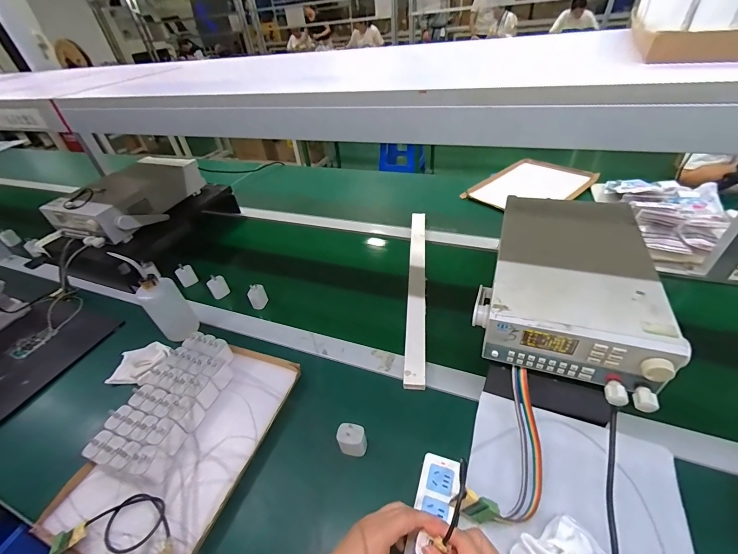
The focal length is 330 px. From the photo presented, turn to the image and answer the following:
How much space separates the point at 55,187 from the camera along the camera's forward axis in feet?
5.92

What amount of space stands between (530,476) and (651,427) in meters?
0.26

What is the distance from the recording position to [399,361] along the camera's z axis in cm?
63.5

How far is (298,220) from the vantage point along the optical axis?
1.15 metres

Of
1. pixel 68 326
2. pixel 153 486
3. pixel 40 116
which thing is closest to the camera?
pixel 153 486

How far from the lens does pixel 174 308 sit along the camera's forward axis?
2.269 feet

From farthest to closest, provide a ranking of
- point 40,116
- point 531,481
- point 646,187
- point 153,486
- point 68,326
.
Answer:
1. point 646,187
2. point 68,326
3. point 40,116
4. point 153,486
5. point 531,481

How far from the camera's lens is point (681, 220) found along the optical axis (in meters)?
0.79

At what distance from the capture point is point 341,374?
59.2 cm

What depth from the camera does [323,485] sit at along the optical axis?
1.722ft

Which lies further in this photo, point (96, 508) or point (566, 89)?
point (96, 508)

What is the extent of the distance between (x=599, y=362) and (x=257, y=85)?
0.84 m

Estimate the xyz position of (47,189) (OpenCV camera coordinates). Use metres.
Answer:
(-1.731, -0.472, 1.753)

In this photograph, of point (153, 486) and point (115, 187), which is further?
point (115, 187)

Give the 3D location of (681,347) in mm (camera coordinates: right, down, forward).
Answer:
(356, 81, 371)

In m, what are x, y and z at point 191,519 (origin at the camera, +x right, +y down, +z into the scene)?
(-0.286, 0.392, 0.525)

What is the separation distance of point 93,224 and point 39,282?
23.1 centimetres

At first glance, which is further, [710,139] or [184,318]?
[184,318]

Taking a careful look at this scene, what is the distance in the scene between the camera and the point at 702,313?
2.644 ft

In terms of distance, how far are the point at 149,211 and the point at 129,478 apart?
0.66 meters

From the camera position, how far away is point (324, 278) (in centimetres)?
110.8

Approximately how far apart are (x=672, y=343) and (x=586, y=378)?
103mm

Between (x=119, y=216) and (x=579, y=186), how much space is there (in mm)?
1362
